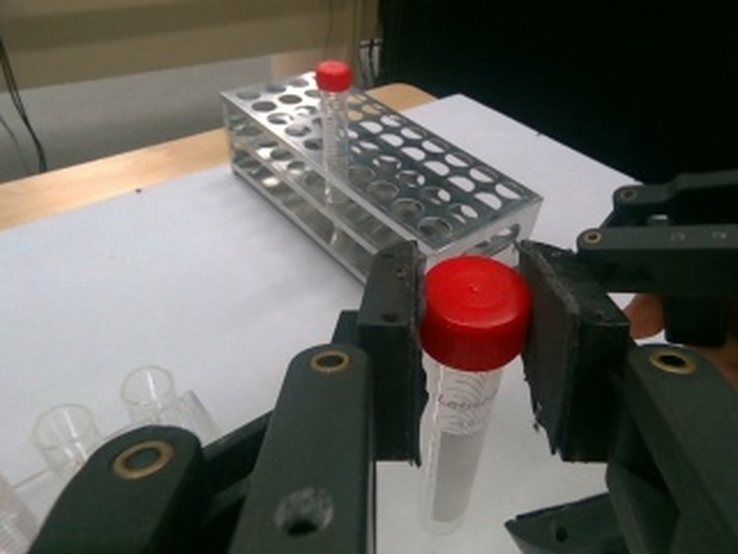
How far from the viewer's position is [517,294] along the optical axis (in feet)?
0.32

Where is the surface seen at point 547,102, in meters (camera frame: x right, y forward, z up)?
(0.416, 1.123, 0.405)

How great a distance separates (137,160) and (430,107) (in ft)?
1.05

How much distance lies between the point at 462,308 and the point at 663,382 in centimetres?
3.7

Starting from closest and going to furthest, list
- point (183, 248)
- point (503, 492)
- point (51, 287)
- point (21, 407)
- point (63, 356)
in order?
point (503, 492)
point (21, 407)
point (63, 356)
point (51, 287)
point (183, 248)

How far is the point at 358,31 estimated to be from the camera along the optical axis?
1.69 metres

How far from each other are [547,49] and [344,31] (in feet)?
2.69

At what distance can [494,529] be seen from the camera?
0.23m

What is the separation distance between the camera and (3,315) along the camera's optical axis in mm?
315

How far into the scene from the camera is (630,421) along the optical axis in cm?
6.9

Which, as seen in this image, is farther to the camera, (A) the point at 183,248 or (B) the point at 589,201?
(B) the point at 589,201

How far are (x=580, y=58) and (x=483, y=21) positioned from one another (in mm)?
309

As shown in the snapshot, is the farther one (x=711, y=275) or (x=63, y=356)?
(x=63, y=356)

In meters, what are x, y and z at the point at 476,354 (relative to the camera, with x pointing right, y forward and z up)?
(0.020, 0.091, -0.014)

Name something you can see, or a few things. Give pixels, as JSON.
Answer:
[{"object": "red-capped tube", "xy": [460, 393]}]

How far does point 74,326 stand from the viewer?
0.31 meters

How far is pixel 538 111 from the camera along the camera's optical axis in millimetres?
1150

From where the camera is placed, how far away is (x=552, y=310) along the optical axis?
0.09m
